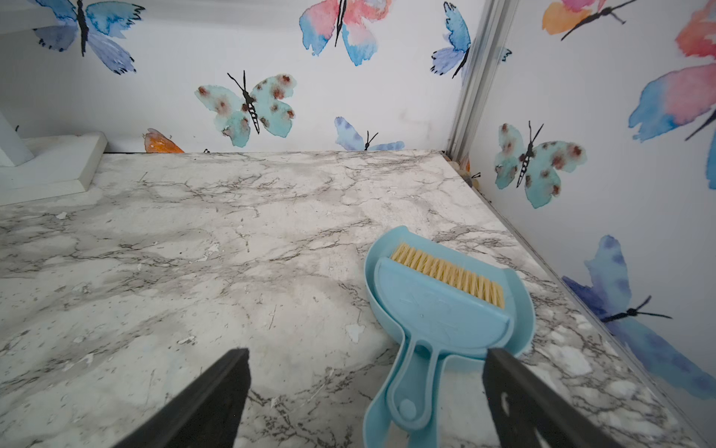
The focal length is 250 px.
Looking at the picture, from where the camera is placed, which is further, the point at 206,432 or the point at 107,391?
the point at 107,391

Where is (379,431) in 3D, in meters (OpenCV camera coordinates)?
(0.010, 0.099, 0.127)

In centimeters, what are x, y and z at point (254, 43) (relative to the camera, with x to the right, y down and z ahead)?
(-15.1, -23.8, 35.8)

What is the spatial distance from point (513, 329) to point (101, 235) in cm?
38.9

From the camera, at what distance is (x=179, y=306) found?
0.666 ft

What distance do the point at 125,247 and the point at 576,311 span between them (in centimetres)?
43.1

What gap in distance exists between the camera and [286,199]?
319 millimetres

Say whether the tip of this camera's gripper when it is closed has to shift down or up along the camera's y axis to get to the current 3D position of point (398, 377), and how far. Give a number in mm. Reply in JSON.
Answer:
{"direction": "down", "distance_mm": 35}

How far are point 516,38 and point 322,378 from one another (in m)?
0.478

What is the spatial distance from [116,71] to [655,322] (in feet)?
2.257

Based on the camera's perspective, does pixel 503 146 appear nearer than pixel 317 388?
No

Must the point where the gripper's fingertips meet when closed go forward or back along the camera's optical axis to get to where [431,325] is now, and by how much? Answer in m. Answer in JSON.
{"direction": "forward", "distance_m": 0.089}

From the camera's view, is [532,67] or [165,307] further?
[532,67]

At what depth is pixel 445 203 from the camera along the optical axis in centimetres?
34.3

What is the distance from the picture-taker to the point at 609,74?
0.259 m

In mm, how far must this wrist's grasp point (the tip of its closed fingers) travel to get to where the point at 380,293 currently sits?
105

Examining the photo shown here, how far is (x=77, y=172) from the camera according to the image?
297 mm

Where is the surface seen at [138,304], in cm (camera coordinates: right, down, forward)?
(-17.9, 6.2, 20.2)

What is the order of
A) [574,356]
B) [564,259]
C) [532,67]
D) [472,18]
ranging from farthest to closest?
[472,18] → [532,67] → [564,259] → [574,356]

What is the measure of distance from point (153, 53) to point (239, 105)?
11.6 centimetres

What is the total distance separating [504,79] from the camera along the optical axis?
393 mm

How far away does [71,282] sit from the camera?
211 millimetres

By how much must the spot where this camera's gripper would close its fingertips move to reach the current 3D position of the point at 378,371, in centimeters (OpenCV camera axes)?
(1.3, 4.9, 8.4)

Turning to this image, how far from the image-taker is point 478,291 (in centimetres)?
22.1

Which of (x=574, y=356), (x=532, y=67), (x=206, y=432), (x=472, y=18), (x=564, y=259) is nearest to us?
(x=206, y=432)

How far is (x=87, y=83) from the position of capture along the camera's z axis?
348mm

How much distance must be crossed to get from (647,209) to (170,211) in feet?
1.610
